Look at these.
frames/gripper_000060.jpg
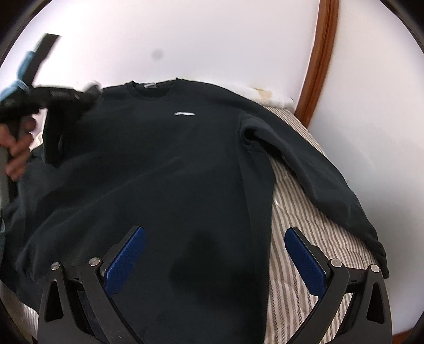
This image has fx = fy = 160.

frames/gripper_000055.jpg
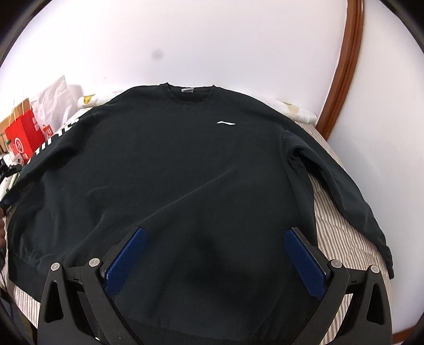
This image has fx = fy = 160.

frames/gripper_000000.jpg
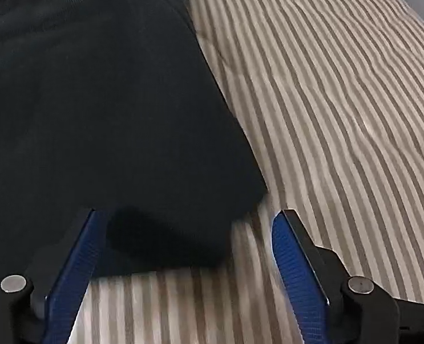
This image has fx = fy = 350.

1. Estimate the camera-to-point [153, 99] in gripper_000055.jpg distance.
420 millimeters.
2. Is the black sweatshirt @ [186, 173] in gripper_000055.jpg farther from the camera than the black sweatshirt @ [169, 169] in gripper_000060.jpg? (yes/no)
Yes.
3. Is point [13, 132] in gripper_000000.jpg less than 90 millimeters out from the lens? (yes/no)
No.
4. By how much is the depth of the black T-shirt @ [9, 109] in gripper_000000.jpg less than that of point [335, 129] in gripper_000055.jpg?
295 millimeters.
